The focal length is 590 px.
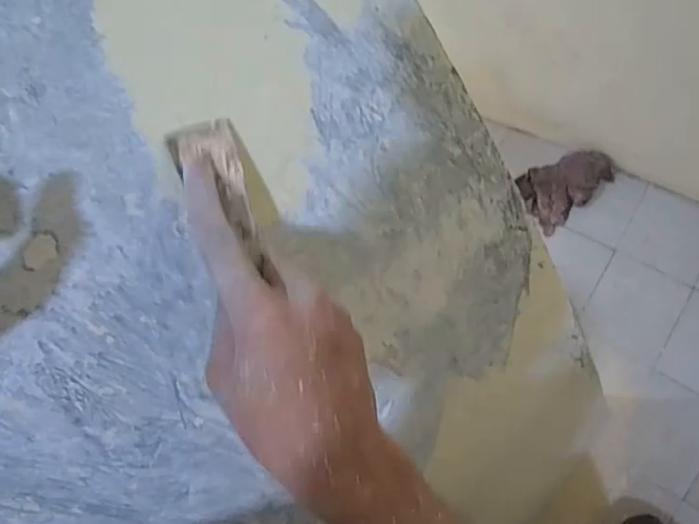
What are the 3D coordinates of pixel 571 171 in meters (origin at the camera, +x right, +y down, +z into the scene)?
(0.841, -0.349, 2.087)

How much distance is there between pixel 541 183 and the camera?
221.8 cm

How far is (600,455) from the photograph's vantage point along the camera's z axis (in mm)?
1724

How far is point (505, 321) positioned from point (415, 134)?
347 millimetres

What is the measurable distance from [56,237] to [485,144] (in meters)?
0.354

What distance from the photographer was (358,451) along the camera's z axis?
0.844ft

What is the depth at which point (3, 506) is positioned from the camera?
0.284 m

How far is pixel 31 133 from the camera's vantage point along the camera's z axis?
0.221 m

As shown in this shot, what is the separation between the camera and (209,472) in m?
0.405

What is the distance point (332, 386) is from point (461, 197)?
0.277 meters

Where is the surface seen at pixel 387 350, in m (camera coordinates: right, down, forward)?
(0.033, 0.078, 0.511)

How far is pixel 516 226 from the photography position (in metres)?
0.589

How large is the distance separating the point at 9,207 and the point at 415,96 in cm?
27.0

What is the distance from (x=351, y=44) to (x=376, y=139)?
73 mm

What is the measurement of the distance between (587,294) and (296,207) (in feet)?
6.258

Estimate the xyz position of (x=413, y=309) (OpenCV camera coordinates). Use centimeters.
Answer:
(5.7, 4.2, 51.2)

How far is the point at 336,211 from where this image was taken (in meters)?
0.384

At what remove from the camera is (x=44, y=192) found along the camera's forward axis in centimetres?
23.7
